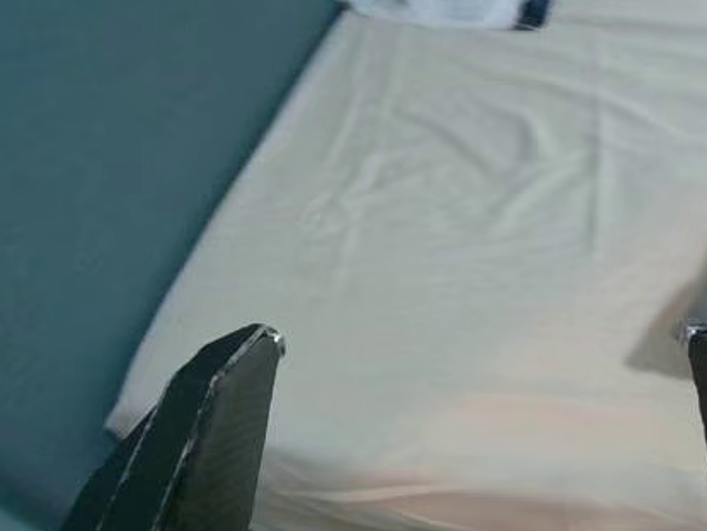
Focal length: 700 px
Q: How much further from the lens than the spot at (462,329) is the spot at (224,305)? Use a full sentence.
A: The distance from the camera to the spot at (224,305) exceeds that to the spot at (462,329) by 9.1 centimeters.
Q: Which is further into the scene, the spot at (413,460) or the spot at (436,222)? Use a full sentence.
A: Between the spot at (413,460) and the spot at (436,222), the more distant from the lens is the spot at (436,222).
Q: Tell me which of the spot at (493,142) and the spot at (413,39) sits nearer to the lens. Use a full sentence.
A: Comparing the spot at (493,142) with the spot at (413,39), the nearer to the camera is the spot at (493,142).
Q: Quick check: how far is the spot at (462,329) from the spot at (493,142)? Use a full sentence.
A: Measured point to point, the spot at (462,329) and the spot at (493,142) are 26.6 centimeters apart.
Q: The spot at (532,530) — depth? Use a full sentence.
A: Relative to the camera, the spot at (532,530) sits at a depth of 47.2 centimeters.
